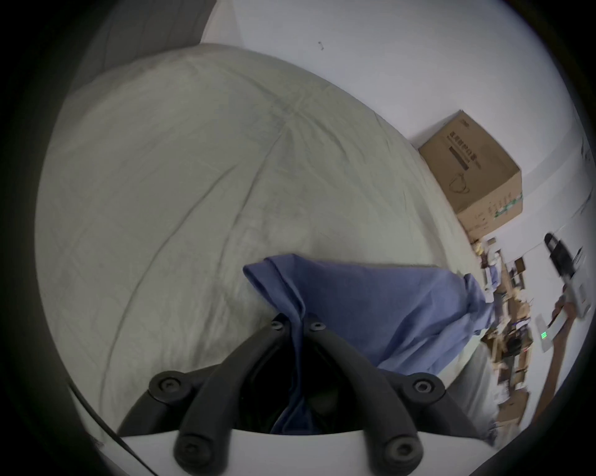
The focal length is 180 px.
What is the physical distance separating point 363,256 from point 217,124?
224 millimetres

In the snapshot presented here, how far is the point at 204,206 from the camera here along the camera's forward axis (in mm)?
120

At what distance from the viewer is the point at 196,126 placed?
0.148 metres

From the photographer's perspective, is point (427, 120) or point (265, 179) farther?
point (427, 120)

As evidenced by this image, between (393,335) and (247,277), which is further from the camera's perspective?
(393,335)

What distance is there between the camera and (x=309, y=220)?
163 mm

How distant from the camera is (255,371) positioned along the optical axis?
5.6cm

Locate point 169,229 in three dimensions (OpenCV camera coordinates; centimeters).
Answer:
(-9.0, -0.7, 10.2)

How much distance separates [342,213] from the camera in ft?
0.626

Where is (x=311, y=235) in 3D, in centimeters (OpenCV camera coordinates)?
(1.2, -0.3, 15.7)

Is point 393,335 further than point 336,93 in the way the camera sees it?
No

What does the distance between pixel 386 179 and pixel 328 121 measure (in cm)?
16.9

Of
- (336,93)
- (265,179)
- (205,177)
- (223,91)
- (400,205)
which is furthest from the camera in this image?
(336,93)

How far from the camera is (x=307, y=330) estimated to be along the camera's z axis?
0.275 feet

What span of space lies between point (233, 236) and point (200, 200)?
40 mm

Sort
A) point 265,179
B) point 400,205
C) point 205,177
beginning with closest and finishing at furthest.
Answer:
1. point 205,177
2. point 265,179
3. point 400,205

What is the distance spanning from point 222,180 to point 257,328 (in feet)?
0.395

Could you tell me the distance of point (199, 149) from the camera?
0.453ft

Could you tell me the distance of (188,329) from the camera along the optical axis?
0.271 feet

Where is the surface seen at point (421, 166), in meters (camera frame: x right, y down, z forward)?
(0.570, -0.337, 0.647)

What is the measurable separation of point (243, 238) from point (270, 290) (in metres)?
0.043

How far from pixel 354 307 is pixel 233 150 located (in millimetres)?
188

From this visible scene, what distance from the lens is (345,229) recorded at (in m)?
0.181
